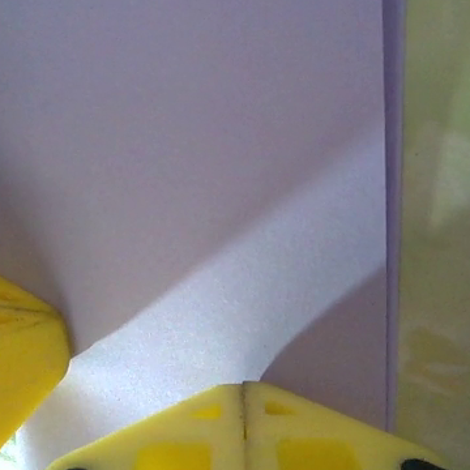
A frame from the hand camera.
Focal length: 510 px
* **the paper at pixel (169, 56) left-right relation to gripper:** Left
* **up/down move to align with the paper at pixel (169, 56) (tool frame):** Up 6cm
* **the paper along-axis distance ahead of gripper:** 2cm
